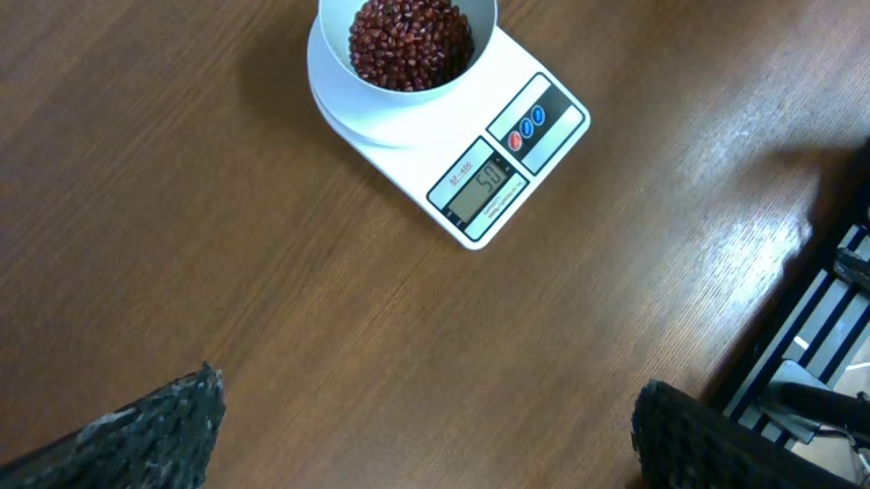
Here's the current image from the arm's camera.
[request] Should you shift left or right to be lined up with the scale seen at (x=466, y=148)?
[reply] I'd say right.
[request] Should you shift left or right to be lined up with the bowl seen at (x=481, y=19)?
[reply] I'd say right.
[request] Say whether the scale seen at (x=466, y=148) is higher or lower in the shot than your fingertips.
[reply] In the shot, the scale seen at (x=466, y=148) appears higher than the fingertips.
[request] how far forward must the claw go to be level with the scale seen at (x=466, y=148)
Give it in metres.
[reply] The scale seen at (x=466, y=148) is 0.280 metres ahead.
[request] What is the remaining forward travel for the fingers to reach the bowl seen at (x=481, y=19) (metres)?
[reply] About 0.284 metres along the axis.
